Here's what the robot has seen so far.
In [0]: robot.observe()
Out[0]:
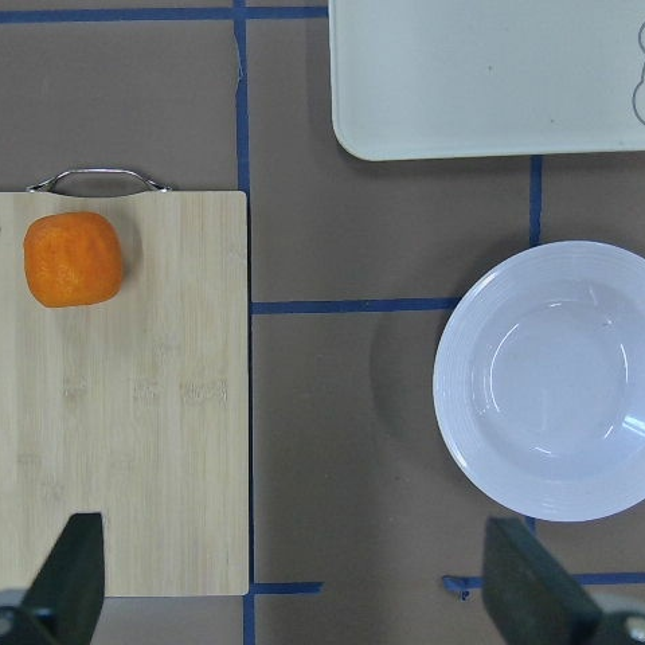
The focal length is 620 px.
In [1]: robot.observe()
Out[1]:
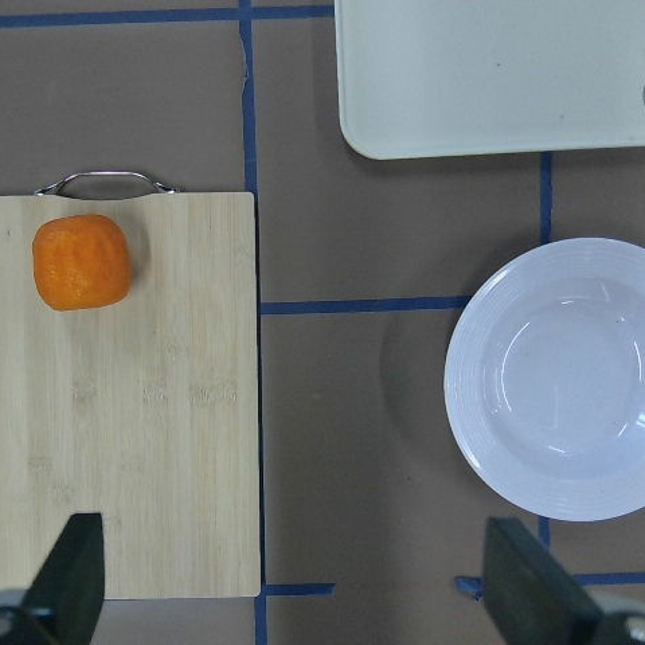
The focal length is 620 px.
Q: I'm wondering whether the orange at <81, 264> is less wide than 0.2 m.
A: Yes.
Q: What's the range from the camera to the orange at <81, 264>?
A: ~0.431 m.
